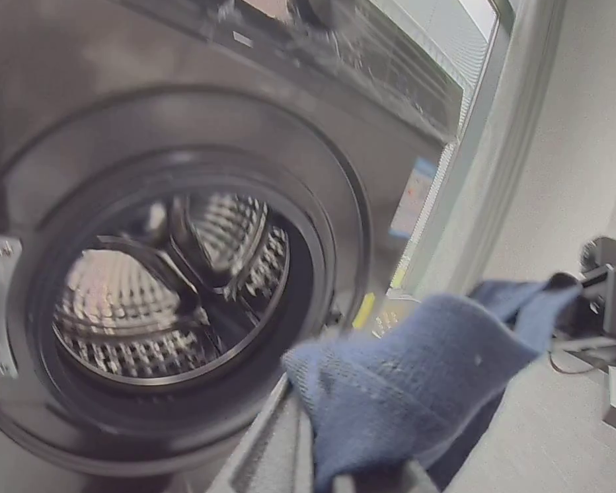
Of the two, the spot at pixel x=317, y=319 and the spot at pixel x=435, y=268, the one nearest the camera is the spot at pixel x=317, y=319.
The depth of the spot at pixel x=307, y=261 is 41 centimetres.
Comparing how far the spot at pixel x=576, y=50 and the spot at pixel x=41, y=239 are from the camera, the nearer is the spot at pixel x=41, y=239.
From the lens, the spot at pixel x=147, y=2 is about 18 centimetres away.
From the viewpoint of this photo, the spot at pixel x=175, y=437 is 39 centimetres away.
